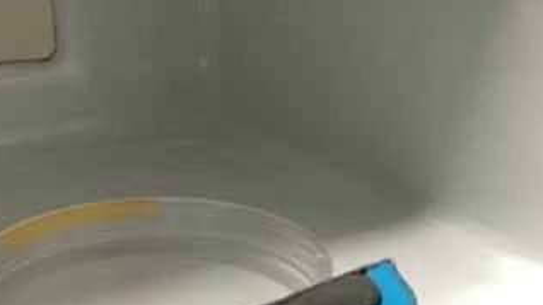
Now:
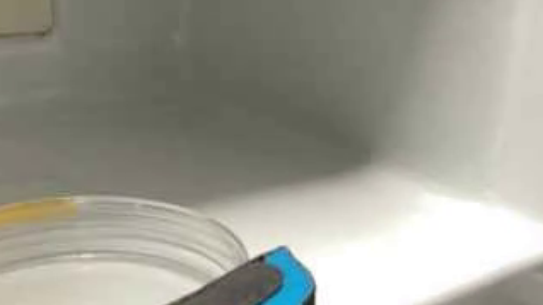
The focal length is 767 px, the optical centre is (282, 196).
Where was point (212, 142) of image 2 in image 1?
[234, 187]
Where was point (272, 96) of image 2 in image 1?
[308, 129]
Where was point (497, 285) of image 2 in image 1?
out of view
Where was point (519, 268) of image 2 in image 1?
out of view
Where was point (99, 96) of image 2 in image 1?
[111, 132]
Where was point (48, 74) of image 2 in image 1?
[51, 107]
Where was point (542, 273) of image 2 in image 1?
out of view
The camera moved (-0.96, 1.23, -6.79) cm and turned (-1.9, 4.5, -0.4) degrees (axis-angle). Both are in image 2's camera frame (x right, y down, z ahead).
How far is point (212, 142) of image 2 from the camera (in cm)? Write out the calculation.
Match in image 1: (234, 187)
Lens distortion: small
Corrected for the turn = (234, 187) rotated by (1.9, -4.5, 0.4) degrees = (173, 161)
Shift in x = 173 - 212 = -39 px
Pixels from centre = 173 - 282 = -109 px
Depth = (focal length * move right - pixels from centre * move ahead) / shift = (767 * (-0.96) - (-109) * (-6.79)) / (-39) = (-736.32 - 740.11) / (-39) = -1476.43 / (-39) = 37.9 cm
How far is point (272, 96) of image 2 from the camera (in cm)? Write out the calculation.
Match in image 1: (308, 129)
Lens distortion: small
Corrected for the turn = (308, 129) rotated by (1.9, -4.5, 0.4) degrees = (248, 103)
Shift in x = 248 - 272 = -24 px
Pixels from centre = 248 - 282 = -34 px
Depth = (focal length * move right - pixels from centre * move ahead) / shift = (767 * (-0.96) - (-34) * (-6.79)) / (-24) = (-736.32 - 230.86) / (-24) = -967.18 / (-24) = 40.3 cm
